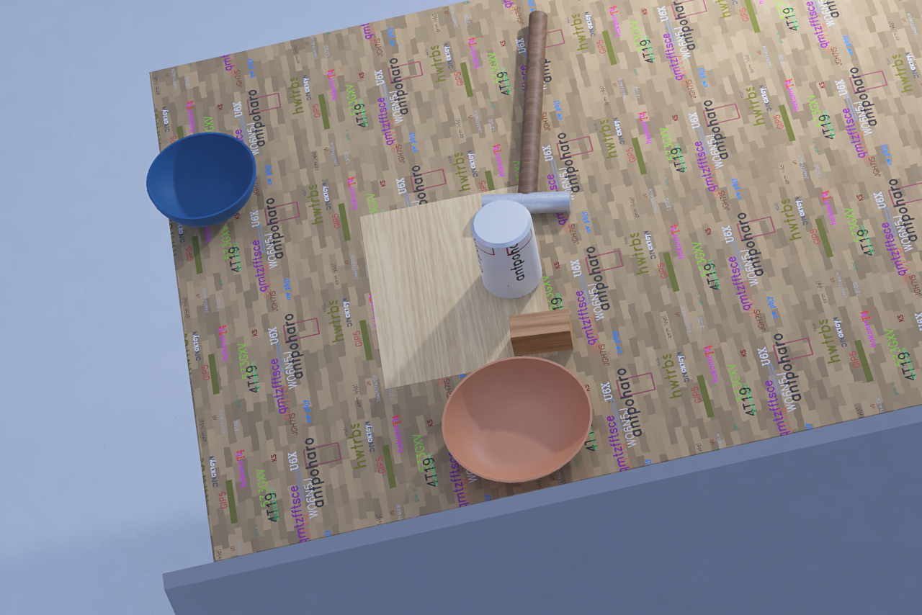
**Question:** Let me know the depth of the can near (506, 249). Tell me briefly.
**Answer:** Looks like 3.29 m.

**Question:** Is the bowl near (517, 419) more than 1.7 m from where the picture was taken? Yes or no?
**Answer:** yes

**Question:** From the camera's viewpoint, is the surface at (52, 523) closer in than the surface at (538, 115)? Yes or no?
**Answer:** no

